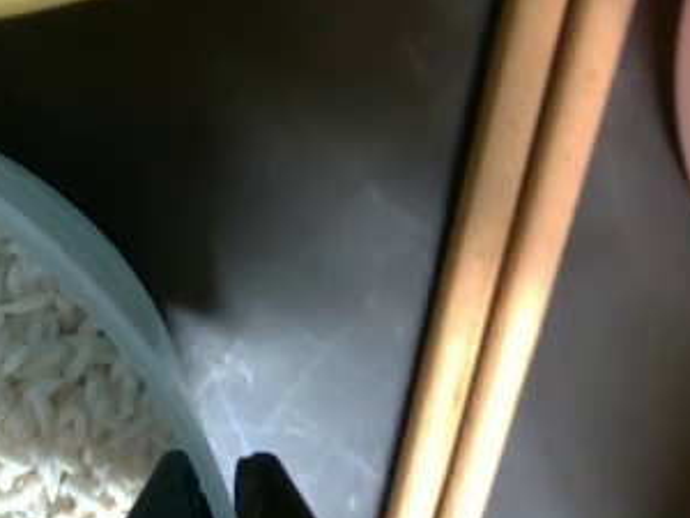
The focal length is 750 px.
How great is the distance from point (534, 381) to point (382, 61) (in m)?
0.060

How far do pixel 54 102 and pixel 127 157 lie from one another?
13mm

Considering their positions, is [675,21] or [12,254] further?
[675,21]

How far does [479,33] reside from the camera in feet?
0.351

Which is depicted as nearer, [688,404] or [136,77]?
[136,77]

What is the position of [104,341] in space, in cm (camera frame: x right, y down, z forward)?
(-3.2, 1.1, 9.5)

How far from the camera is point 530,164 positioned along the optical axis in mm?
113

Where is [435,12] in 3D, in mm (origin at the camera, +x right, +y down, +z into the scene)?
(12, -34, 104)

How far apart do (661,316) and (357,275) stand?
0.170 feet

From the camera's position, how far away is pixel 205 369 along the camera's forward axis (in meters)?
0.115

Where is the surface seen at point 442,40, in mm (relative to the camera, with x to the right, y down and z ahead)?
(13, -30, 106)

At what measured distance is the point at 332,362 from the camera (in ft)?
0.395

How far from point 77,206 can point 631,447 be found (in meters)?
0.103

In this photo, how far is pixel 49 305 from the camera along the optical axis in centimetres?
9.2

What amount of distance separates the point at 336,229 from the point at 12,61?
52mm

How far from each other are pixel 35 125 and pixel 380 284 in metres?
0.056

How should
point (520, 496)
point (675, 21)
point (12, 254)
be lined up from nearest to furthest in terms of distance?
point (12, 254), point (675, 21), point (520, 496)

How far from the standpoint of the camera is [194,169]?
0.104 metres

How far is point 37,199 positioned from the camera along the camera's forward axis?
3.58 inches

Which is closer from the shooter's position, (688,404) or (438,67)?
(438,67)

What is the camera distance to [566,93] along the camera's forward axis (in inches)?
4.32

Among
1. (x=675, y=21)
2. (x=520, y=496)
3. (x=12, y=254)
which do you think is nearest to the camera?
(x=12, y=254)

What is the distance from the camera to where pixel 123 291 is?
3.88 inches
